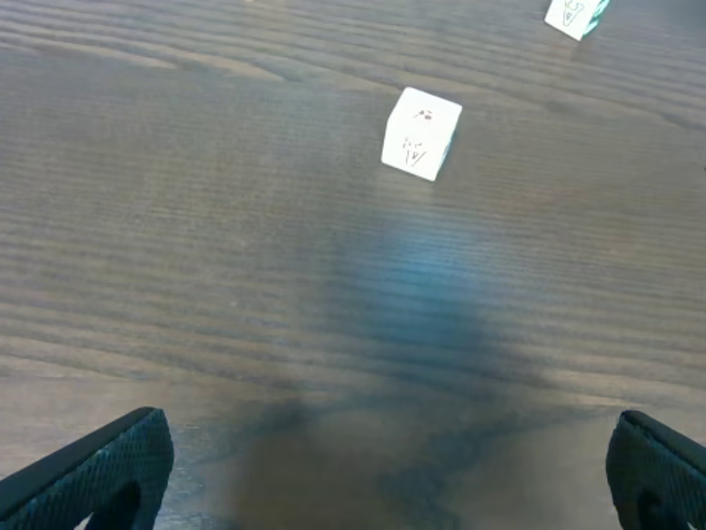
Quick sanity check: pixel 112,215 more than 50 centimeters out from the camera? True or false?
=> false
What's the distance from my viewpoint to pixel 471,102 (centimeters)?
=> 28.4 centimeters
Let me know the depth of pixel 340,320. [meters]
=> 0.206 meters
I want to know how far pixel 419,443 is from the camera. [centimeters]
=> 18.2 centimeters
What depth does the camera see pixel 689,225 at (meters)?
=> 0.247 meters
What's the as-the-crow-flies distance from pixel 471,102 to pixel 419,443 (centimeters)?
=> 20.1 centimeters
